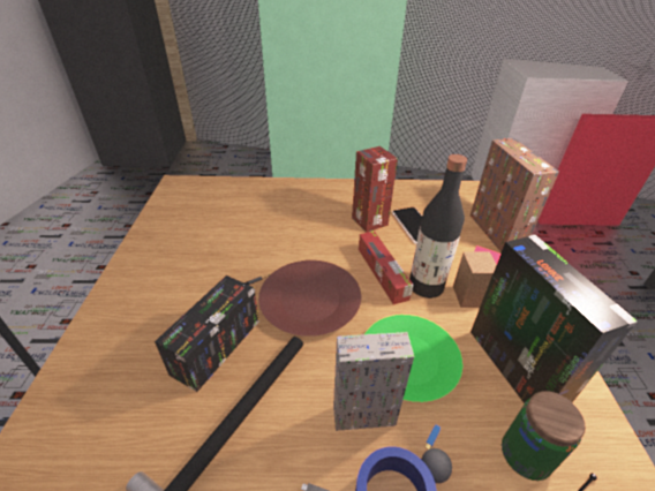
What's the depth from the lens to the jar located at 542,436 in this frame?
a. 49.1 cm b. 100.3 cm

a. 49.1 cm

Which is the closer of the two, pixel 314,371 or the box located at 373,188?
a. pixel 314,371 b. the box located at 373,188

a. pixel 314,371

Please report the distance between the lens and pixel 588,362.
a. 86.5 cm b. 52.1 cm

b. 52.1 cm

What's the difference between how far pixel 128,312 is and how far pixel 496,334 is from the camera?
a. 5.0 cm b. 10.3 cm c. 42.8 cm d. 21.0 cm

b. 10.3 cm

